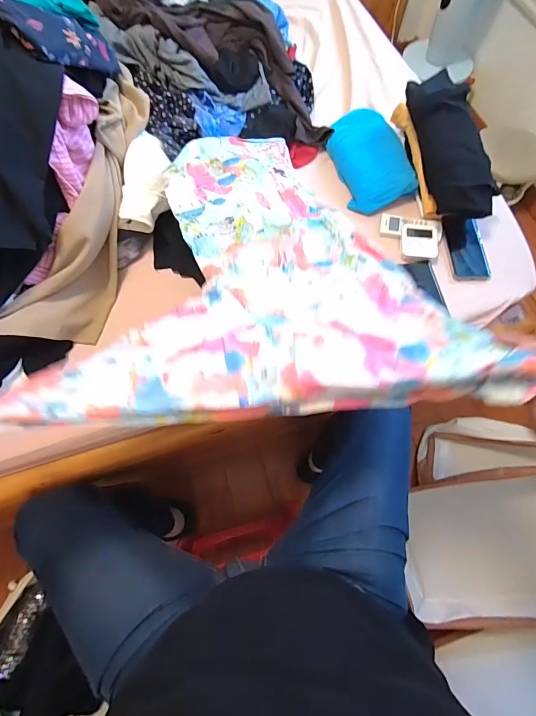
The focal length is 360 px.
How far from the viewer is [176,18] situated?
0.768m

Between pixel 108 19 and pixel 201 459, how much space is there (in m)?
1.142

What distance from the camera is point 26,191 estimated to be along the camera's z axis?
549mm

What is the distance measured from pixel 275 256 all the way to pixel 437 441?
2.828 ft

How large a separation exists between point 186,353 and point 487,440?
952 mm

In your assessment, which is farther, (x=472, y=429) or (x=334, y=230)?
(x=472, y=429)

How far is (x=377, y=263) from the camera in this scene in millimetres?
597

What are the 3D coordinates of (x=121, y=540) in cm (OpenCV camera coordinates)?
(-23.6, 28.8, 62.1)

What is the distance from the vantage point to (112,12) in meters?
0.714

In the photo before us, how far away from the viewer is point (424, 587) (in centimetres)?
104.0

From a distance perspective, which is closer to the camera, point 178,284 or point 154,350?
point 154,350

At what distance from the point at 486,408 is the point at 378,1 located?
1662 mm

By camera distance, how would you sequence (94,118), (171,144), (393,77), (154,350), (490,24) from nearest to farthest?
(154,350) < (94,118) < (171,144) < (393,77) < (490,24)

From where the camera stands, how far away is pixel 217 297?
511mm

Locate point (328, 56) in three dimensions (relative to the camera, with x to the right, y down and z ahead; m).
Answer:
(0.173, -0.864, 0.952)

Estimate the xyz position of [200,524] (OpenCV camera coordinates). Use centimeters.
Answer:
(-19.1, 46.1, 108.9)

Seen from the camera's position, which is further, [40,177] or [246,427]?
[246,427]

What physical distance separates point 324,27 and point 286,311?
1043 millimetres

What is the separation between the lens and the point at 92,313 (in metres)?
0.721

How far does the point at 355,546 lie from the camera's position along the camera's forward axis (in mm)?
581

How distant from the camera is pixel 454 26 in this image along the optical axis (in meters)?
1.219

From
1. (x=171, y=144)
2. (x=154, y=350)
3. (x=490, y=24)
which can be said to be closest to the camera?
(x=154, y=350)

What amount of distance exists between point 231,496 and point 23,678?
0.580 metres
